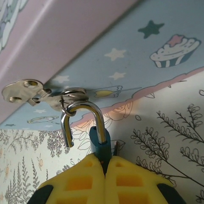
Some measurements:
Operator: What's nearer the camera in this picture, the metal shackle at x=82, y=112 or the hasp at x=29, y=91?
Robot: The hasp
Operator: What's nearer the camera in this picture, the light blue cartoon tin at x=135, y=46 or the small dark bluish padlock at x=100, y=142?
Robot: The light blue cartoon tin
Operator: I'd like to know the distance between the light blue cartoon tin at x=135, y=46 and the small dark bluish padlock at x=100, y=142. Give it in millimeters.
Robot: Approximately 53 millimeters
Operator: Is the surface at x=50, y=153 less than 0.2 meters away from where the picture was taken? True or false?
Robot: True
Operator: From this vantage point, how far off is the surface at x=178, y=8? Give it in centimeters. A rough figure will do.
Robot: Approximately 4 centimeters
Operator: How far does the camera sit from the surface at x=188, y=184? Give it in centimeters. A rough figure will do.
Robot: Approximately 8 centimeters
